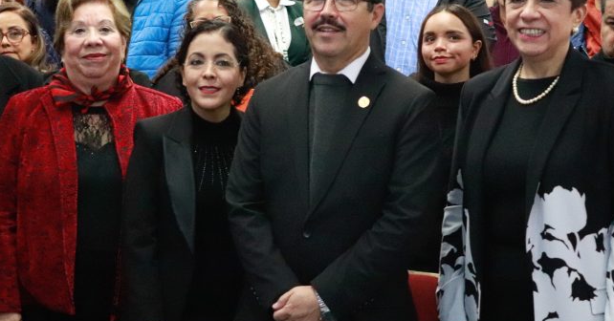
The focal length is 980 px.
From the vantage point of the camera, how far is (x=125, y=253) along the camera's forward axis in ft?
10.9

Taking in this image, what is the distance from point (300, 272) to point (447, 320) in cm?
51

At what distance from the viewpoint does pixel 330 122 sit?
2.99 meters

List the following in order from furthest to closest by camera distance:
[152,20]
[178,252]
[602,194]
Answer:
[152,20], [178,252], [602,194]

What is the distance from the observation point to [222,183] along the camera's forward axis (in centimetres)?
333

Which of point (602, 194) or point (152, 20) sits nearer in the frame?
point (602, 194)

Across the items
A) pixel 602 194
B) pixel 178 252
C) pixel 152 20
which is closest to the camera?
pixel 602 194

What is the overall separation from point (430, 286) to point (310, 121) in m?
0.91

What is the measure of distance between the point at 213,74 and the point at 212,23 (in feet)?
0.75

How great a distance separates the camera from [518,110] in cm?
294

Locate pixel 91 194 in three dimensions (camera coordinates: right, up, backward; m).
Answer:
(-0.77, -0.12, -3.48)

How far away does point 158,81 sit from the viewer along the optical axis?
4.64 m

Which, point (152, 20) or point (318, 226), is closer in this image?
point (318, 226)

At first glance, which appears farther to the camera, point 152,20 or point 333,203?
point 152,20

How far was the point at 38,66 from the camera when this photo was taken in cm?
497

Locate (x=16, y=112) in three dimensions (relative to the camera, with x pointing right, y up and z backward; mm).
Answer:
(-1059, 176, -3565)

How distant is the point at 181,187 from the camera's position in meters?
3.28

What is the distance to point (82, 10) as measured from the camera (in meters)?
3.60

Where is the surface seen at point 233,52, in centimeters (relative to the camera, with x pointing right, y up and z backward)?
(-26, 38, -347)

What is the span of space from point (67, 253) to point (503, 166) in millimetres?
1548

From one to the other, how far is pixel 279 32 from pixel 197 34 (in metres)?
2.62

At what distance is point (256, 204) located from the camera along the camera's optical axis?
306 cm

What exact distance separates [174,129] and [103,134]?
13.2 inches
